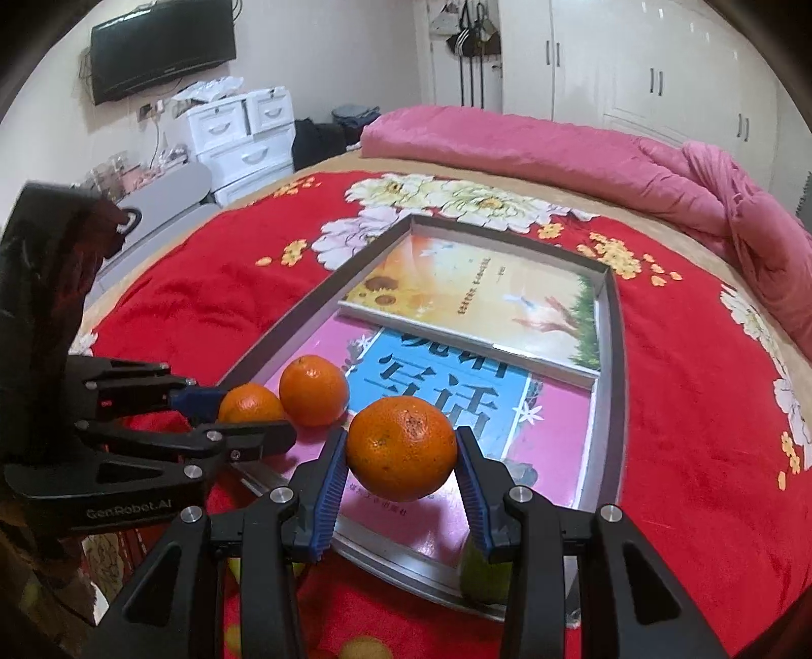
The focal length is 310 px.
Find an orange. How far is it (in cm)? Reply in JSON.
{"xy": [401, 442], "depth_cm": 9.8}
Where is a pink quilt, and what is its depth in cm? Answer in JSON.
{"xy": [553, 154], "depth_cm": 48.4}
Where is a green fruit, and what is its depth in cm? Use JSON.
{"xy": [483, 582], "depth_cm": 9.0}
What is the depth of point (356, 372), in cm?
20.8
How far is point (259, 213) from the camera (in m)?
0.419
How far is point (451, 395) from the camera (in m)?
0.191
